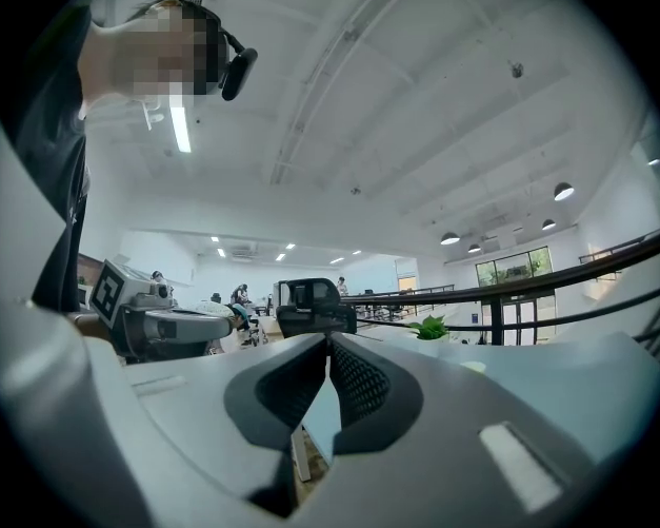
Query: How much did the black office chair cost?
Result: I can't tell the chair's price from the picture.
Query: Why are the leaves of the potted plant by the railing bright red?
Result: The leaves by the railing are actually green, not red.
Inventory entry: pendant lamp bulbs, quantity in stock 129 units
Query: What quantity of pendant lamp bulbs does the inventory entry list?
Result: The entry lists 129 units.
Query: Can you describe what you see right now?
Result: I see a bright, white-walled indoor space with a high ceiling, a dark curved railing, a black chair, some greenery, a few people in the background, and someone wearing head-mounted gear close by on the left, with gripper jaws in the foreground.
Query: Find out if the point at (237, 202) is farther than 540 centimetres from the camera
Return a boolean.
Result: False
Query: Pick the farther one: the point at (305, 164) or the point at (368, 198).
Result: The point at (368, 198).
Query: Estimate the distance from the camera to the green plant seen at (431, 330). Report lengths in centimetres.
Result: About 58 centimetres.
